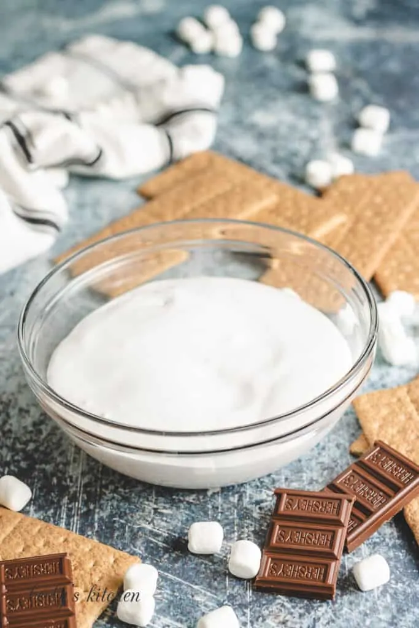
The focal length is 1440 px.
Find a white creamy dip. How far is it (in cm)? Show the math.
Pixel: (199, 355)
Edges: (50, 365), (346, 344)
Size in the image = √((346 - 50)² + (365 - 344)²) = 297 px
Actual size ≈ 14.2 cm
Distance from the camera = focal length · actual size / size in the image = 1440 · 14.2 / 297 = 68.8 cm
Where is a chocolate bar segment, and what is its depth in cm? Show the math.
Pixel: (305, 544)
Edges: (289, 594), (321, 492)
Size in the image = √((321 - 289)² + (594 - 492)²) = 107 px
Actual size ≈ 4.8 cm
Distance from the camera = focal length · actual size / size in the image = 1440 · 4.8 / 107 = 64.6 cm
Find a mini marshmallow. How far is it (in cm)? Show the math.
Pixel: (244, 559)
Edges: (243, 578), (245, 541)
Size in the image = √((245 - 243)² + (578 - 541)²) = 37 px
Actual size ≈ 1.7 cm
Distance from the camera = focal length · actual size / size in the image = 1440 · 1.7 / 37 = 66.2 cm
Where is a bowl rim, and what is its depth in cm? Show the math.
Pixel: (195, 434)
Edges: (19, 338), (376, 329)
Size in the image = √((376 - 19)² + (338 - 329)²) = 357 px
Actual size ≈ 16.3 cm
Distance from the camera = focal length · actual size / size in the image = 1440 · 16.3 / 357 = 65.7 cm
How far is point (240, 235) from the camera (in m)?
0.79
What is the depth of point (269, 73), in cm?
104.5
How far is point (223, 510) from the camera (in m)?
0.68
